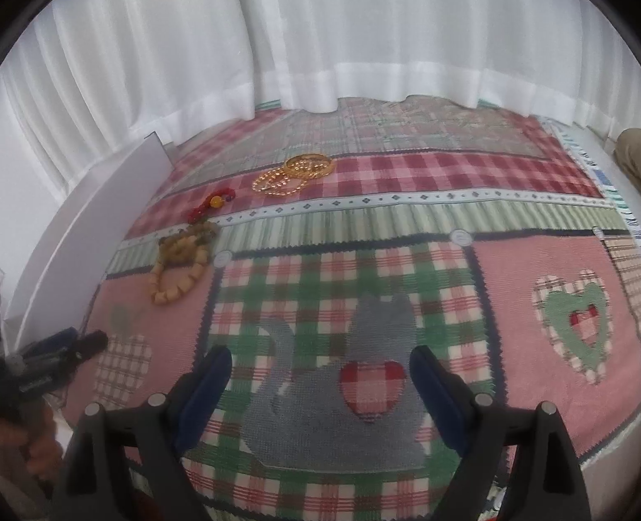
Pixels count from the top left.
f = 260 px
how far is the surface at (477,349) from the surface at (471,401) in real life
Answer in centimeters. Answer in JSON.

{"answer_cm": 11.8}

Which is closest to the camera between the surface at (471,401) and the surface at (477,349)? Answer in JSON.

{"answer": "surface at (471,401)"}

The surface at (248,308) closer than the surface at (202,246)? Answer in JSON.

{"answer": true}

